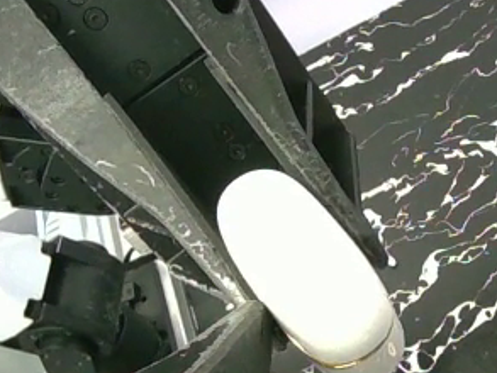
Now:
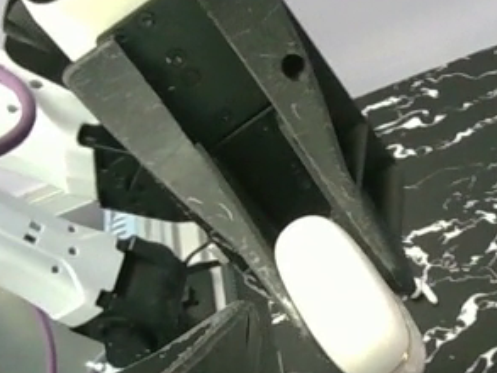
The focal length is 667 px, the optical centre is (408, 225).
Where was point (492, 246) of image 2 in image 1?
[447, 198]
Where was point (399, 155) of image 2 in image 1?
[340, 115]
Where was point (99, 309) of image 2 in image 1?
[28, 320]
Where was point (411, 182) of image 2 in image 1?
[355, 142]
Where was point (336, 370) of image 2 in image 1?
[299, 349]
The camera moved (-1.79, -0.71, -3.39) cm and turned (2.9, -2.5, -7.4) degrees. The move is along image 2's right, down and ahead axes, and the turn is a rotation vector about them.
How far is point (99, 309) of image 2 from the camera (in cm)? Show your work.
Same point in image 1: (28, 320)
Lens distortion: too large to triangulate
Depth ≈ 48.5 cm
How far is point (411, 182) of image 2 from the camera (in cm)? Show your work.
Same point in image 1: (355, 142)
Lens distortion: small
Corrected for the turn = (355, 142) rotated by (-2.9, 2.5, 7.4) degrees = (393, 172)
Shift in x = 393 − 411 = -18 px
Pixels from centre = 393 − 408 = -15 px
Depth = (focal length × move right − pixels from centre × move ahead) ÷ shift = (667 × (-1.79) − (-15) × (-3.39)) ÷ (-18) = (-1193.93 − 50.85) ÷ (-18) = -1244.78 ÷ (-18) = 69.2 cm
